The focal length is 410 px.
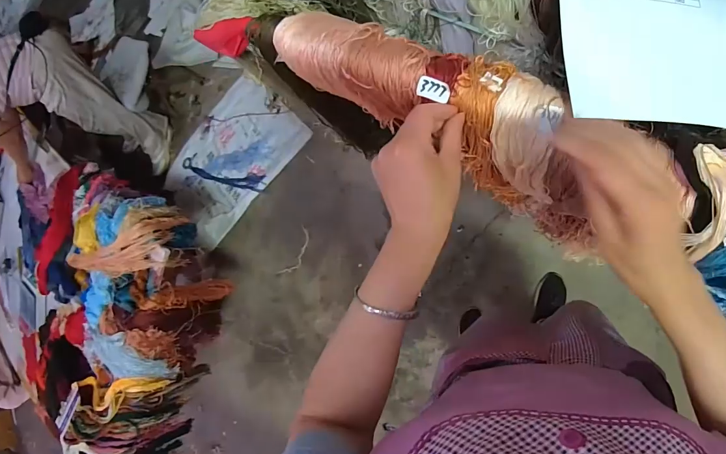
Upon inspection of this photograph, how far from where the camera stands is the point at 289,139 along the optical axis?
5.174ft

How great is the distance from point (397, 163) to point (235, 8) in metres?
0.290

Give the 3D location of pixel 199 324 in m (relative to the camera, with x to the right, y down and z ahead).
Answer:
(-0.532, 0.297, 1.188)

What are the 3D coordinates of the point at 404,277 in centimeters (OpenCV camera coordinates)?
(3.6, 4.4, 35.6)

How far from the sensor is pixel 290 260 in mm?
1477

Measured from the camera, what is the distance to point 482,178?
1.752ft

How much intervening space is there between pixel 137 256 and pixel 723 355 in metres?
1.231

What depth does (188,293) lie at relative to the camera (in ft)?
3.796

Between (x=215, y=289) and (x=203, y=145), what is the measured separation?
29.34 inches

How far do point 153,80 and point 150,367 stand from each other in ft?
4.484

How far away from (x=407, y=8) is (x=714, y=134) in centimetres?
43.3

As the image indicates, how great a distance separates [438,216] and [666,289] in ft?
0.656

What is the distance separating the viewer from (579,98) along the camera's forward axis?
31.1 centimetres

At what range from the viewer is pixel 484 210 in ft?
4.125

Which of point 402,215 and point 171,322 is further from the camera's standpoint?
point 171,322

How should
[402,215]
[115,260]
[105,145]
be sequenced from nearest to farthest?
[402,215] < [115,260] < [105,145]

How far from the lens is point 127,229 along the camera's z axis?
1.033 m

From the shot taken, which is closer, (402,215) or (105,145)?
(402,215)

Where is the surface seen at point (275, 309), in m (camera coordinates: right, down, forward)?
(-0.351, 0.315, 1.548)

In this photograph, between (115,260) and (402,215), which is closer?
(402,215)

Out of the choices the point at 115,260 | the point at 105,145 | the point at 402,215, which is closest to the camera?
the point at 402,215

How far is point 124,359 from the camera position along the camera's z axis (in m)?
0.974

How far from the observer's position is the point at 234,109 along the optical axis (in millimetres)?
1644
